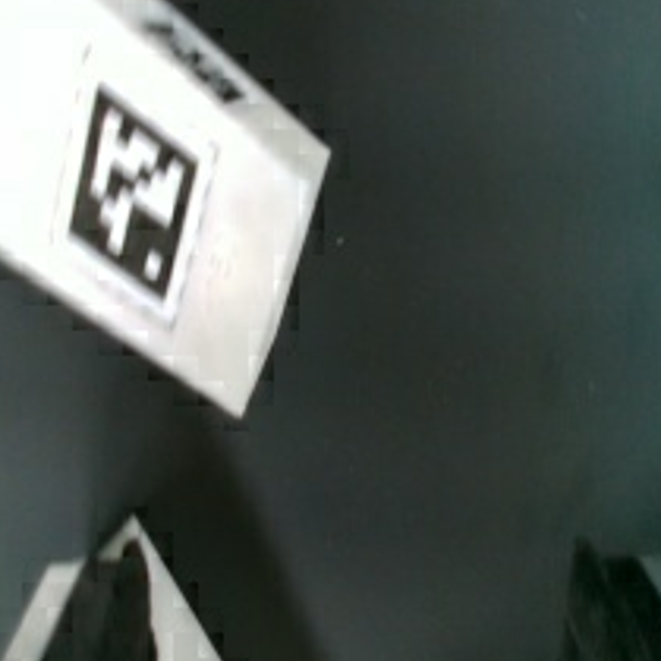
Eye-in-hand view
Prompt: Depth estimate for the point at 583,64, please. Use centimeters. Return JSON.
Response: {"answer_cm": 13.6}

Prompt: Depth reading at the point at 190,376, in centimeters? Return JSON.
Response: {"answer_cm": 10.9}

Prompt: depth from camera for the point at 457,574
Use centimeters. Return JSON.
Response: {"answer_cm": 17.4}

Prompt: Which is closer: the point at 524,338, the point at 388,649? Return JSON.
Response: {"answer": "point at 524,338"}

